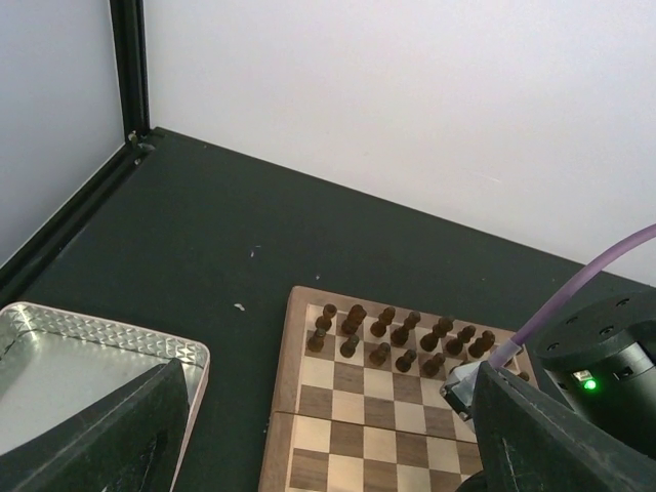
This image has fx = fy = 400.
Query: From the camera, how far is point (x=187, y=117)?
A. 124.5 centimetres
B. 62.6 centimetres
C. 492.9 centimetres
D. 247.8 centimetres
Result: B
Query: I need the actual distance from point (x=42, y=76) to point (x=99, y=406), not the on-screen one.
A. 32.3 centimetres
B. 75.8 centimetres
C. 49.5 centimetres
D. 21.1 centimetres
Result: C
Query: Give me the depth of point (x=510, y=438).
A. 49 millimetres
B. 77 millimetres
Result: B
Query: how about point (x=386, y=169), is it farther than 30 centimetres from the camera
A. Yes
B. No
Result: A
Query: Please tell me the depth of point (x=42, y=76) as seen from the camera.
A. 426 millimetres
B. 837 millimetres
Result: A
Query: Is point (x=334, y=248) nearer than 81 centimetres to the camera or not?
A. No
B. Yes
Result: B
